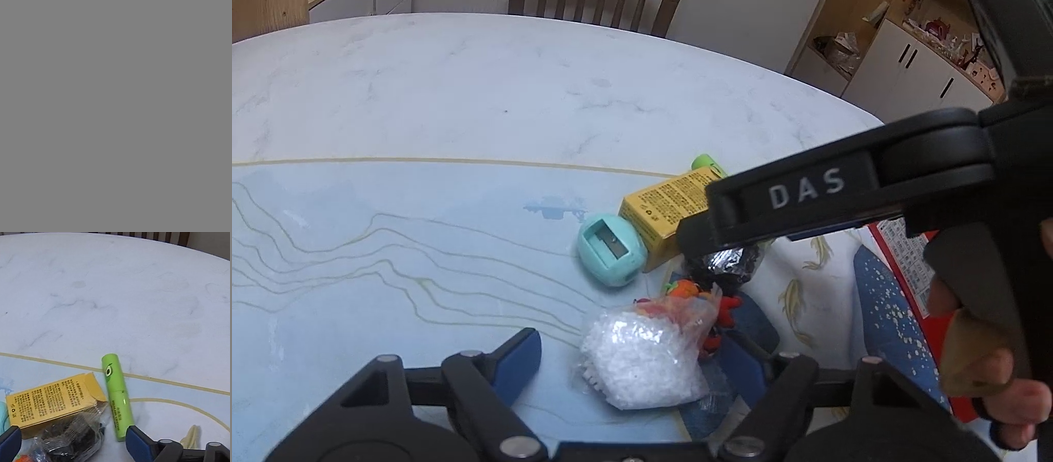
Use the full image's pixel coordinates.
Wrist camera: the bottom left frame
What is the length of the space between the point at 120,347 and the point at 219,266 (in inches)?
10.95

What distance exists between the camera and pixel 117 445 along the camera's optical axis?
178 mm

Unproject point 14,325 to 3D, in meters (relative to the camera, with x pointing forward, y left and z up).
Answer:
(0.255, 0.121, 0.029)

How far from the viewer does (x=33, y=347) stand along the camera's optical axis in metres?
0.235

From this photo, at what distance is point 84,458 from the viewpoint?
0.151 metres

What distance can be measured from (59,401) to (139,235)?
0.966 meters

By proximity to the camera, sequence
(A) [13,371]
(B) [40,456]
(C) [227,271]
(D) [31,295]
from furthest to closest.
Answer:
(C) [227,271]
(D) [31,295]
(A) [13,371]
(B) [40,456]

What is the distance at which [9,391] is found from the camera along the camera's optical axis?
201 mm

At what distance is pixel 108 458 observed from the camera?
170mm

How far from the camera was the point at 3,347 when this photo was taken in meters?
0.234

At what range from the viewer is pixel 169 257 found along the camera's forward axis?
36.7 centimetres

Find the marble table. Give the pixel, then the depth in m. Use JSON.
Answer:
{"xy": [76, 302], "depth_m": 0.281}

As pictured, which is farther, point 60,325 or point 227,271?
point 227,271

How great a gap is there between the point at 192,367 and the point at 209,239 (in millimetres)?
1015

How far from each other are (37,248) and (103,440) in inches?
13.94

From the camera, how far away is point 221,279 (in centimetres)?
34.1

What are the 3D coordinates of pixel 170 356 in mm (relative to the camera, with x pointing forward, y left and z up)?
(238, -60, -9)

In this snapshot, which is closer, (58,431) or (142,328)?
(58,431)
